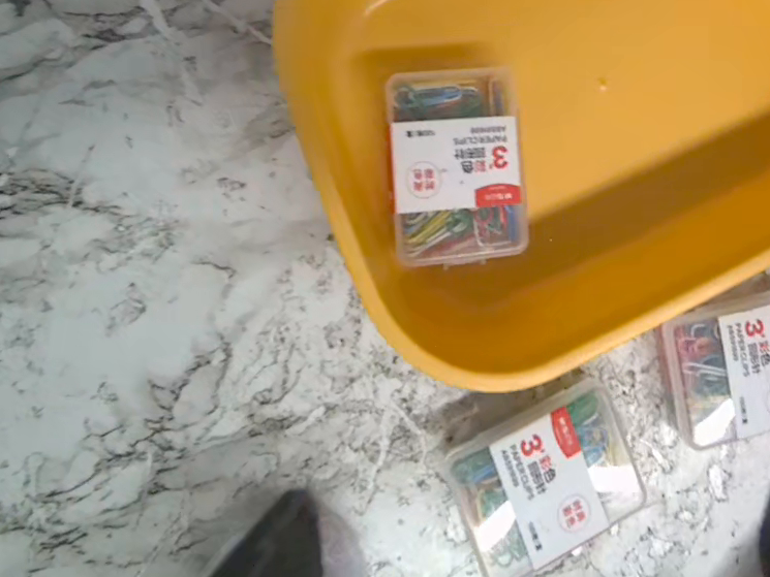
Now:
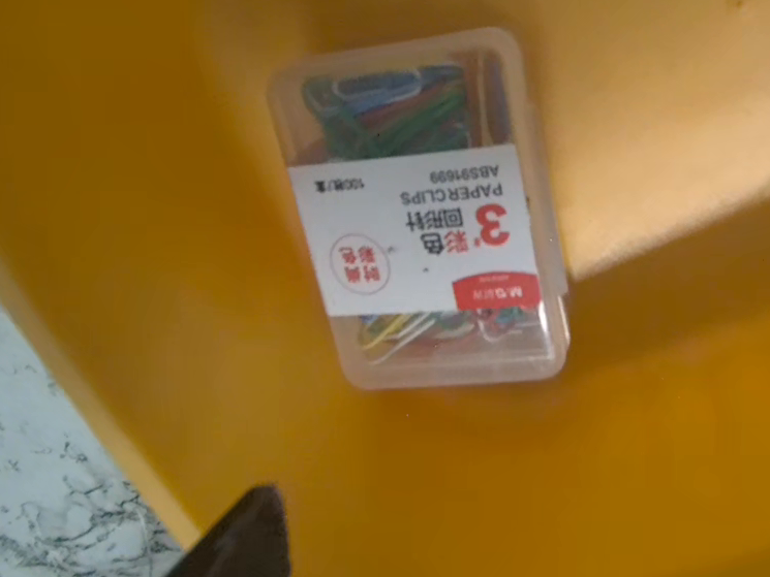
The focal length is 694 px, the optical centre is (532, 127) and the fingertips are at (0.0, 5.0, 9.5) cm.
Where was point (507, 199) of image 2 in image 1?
[508, 144]
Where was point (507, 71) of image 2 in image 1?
[505, 89]
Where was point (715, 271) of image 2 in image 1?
[594, 222]
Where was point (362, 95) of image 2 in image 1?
[429, 98]
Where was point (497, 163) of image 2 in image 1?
[505, 125]
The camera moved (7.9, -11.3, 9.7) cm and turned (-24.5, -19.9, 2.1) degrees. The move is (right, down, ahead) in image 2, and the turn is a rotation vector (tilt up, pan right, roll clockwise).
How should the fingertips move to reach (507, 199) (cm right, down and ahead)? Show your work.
In image 1: (508, 144)
Lens distortion: small
Without the rotation = (508, 144) rotated by (24.5, 19.9, -2.1) degrees = (764, -184)
Disparity in y = -184 - 199 = -383 px
Pixels from centre = -184 - 127 = -311 px
Depth = (focal length * move down - pixels from centre * move ahead) / disparity = (694 * (-11.3) - (-311) * 9.7) / (-383) = (-7842.2 - (-3016.7)) / (-383) = -4825.5 / (-383) = 12.6 cm
Right of the camera = (x - centre x) * depth / focal length = (507 - 532) * 12.6 / 694 = -0.5 cm
Down from the camera = (y - centre y) * depth / focal length = (199 - 127) * 12.6 / 694 = 1.3 cm
Offset = (right, down, depth) - fingertips = (-0.5, 1.3, 12.6) - (0.0, 5.0, 9.5) = (-0.5, -3.7, 3.1) cm
Between the fingers? no
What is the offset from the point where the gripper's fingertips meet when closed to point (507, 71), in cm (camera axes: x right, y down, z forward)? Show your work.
In image 1: (505, 89)
Lens distortion: small
Without the rotation = (505, 89) rotated by (24.5, 19.9, -2.1) degrees = (762, -255)
Disparity in y = -255 - 71 = -326 px
Pixels from centre = -255 - 127 = -382 px
Depth = (focal length * move down - pixels from centre * move ahead) / disparity = (694 * (-11.3) - (-382) * 9.7) / (-326) = (-7842.2 - (-3705.4)) / (-326) = -4136.8 / (-326) = 12.7 cm
Right of the camera = (x - centre x) * depth / focal length = (507 - 532) * 12.7 / 694 = -0.5 cm
Down from the camera = (y - centre y) * depth / focal length = (71 - 127) * 12.7 / 694 = -1.0 cm
Offset = (right, down, depth) - fingertips = (-0.5, -1.0, 12.7) - (0.0, 5.0, 9.5) = (-0.5, -6.0, 3.2) cm
Between the fingers? no
